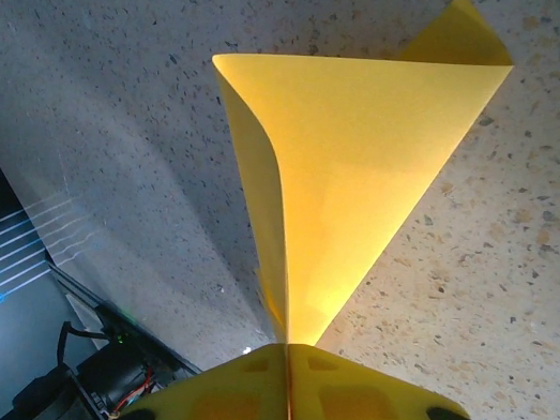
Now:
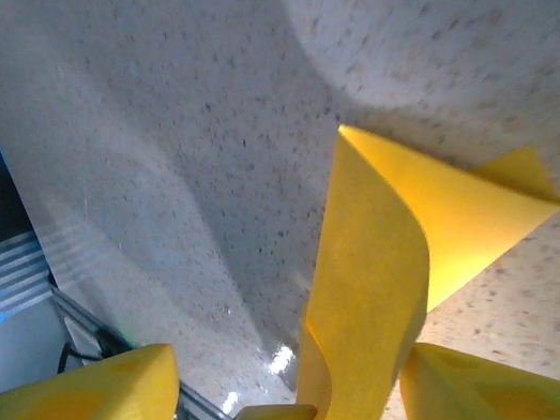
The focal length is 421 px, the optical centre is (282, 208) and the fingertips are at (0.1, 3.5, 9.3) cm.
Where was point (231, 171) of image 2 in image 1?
[208, 135]
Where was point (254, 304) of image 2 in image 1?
[248, 283]
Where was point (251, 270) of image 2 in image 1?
[241, 247]
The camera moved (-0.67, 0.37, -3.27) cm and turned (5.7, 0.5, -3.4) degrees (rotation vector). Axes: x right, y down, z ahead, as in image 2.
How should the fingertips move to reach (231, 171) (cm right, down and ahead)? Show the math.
Same point in image 1: (208, 135)
Lens distortion: small
Without the rotation = (208, 135) rotated by (-5.7, -0.5, 3.4) degrees = (208, 173)
Parallax in x = 208 − 231 = -23 px
Pixels from centre = 208 − 282 = -74 px
Depth = (focal length × move right − pixels from centre × move ahead) / parallax = (421 × (-0.67) − (-74) × (-3.27)) / (-23) = (-282.07 − 241.98) / (-23) = -524.05 / (-23) = 22.8 cm
Right of the camera = (x − centre x) × depth / focal length = (231 − 282) × 22.8 / 421 = -2.8 cm
Down from the camera = (y − centre y) × depth / focal length = (171 − 208) × 22.8 / 421 = -2.0 cm
Offset = (right, down, depth) − fingertips = (-2.8, -2.0, 22.8) − (0.1, 3.5, 9.3) = (-2.9, -5.5, 13.5) cm
Would the fingertips close on that exact spot? no
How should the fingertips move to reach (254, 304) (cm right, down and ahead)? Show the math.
Same point in image 1: (248, 283)
Lens distortion: small
Without the rotation = (248, 283) rotated by (-5.7, -0.5, 3.4) degrees = (238, 325)
Parallax in y = 325 − 304 = 21 px
Pixels from centre = 325 − 208 = 117 px
Depth = (focal length × move down − pixels from centre × move ahead) / parallax = (421 × 0.37 − 117 × (-3.27)) / 21 = (155.77 − (-382.59)) / 21 = 538.36 / 21 = 25.6 cm
Right of the camera = (x − centre x) × depth / focal length = (254 − 282) × 25.6 / 421 = -1.7 cm
Down from the camera = (y − centre y) × depth / focal length = (304 − 208) × 25.6 / 421 = 5.8 cm
Offset = (right, down, depth) − fingertips = (-1.7, 5.8, 25.6) − (0.1, 3.5, 9.3) = (-1.8, 2.3, 16.3) cm
Would the fingertips close on that exact spot? no
